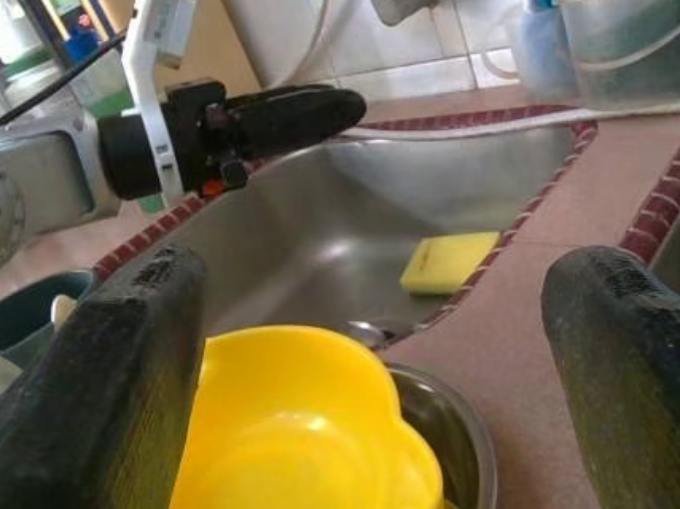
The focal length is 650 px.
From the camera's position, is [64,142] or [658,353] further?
[64,142]

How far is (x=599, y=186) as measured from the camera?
1.329ft

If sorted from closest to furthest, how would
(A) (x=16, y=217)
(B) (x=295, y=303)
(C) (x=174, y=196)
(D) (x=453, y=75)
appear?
(A) (x=16, y=217)
(C) (x=174, y=196)
(D) (x=453, y=75)
(B) (x=295, y=303)

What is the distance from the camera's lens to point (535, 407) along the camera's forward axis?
0.888 feet

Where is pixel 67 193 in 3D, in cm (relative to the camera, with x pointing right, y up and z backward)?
(-13.5, 3.0, -31.3)

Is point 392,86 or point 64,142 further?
point 392,86

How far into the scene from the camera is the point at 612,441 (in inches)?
3.15

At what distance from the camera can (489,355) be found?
0.309m

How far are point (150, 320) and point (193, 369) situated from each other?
2.4cm

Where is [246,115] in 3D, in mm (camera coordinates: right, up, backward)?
(-49, 73, -332)

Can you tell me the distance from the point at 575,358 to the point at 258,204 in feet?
2.215

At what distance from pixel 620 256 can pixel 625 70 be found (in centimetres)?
40.1

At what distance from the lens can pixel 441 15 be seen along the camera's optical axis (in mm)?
647

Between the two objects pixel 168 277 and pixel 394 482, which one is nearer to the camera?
pixel 168 277

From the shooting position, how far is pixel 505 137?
1.851 feet

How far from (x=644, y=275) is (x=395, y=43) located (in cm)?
66.4

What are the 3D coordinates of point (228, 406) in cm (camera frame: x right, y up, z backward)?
(-4.7, -6.4, -26.9)

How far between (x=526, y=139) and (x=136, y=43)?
1.171 ft

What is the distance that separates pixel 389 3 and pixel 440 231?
24.2 centimetres

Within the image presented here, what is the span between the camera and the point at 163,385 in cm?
7.4

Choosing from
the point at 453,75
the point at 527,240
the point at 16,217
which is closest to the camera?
the point at 16,217

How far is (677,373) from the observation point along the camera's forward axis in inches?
2.61

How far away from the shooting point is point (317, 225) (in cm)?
77.6
